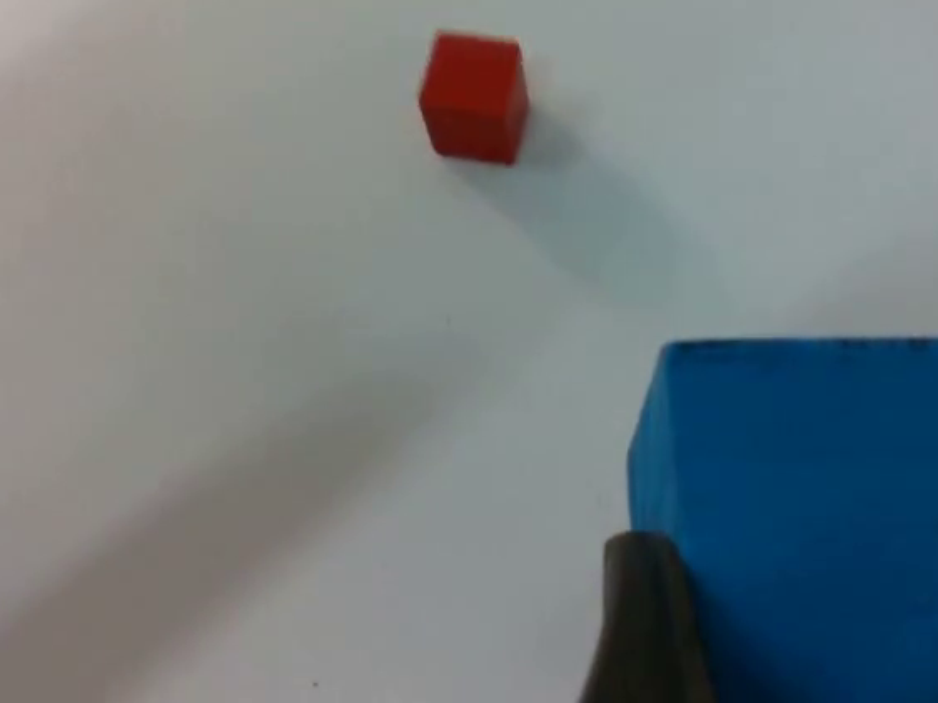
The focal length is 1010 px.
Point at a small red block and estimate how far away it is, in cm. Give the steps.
Location: (473, 97)
Edge pixels: (466, 158), (483, 36)
Size in the image = sqrt((483 - 466)^2 + (158 - 36)^2) = 123 px
Real size ≈ 4.0 cm
Depth = focal length * real size / size in the image = 1010 * 4.0 / 123 = 32.8 cm
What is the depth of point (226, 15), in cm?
37.7
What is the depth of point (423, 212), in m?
0.34
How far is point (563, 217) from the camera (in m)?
0.33
